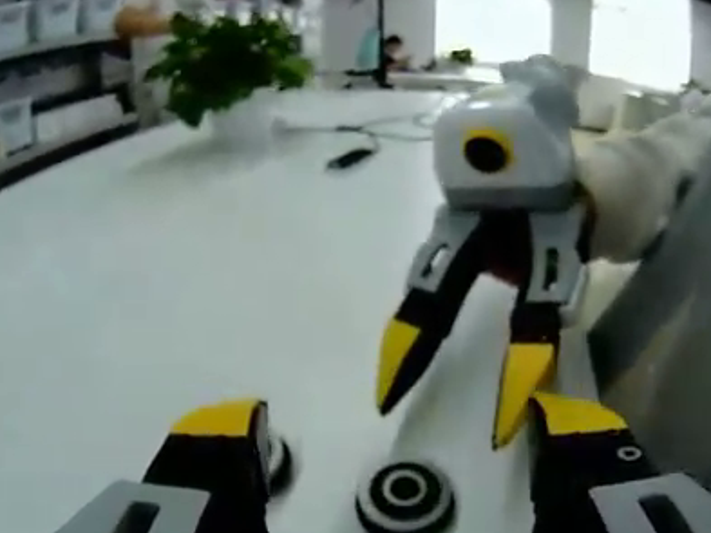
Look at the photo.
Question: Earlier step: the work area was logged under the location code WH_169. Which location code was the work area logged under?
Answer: Location code WH_169

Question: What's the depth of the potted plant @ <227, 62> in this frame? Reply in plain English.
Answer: The potted plant @ <227, 62> is at a depth of 24.7 in.

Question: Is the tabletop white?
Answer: Yes, the tabletop is white.

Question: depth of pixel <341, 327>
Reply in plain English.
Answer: The camera depth at pixel <341, 327> is 11.0 in.

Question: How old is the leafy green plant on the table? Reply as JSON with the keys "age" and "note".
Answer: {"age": null, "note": "The plant's age can't be told from the photo."}

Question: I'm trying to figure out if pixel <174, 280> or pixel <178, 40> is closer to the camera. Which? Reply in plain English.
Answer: Depth-wise, of pixel <174, 280> and pixel <178, 40>, the nearer is pixel <174, 280>.

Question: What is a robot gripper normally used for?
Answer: It is normally used for grasping, holding and moving objects.

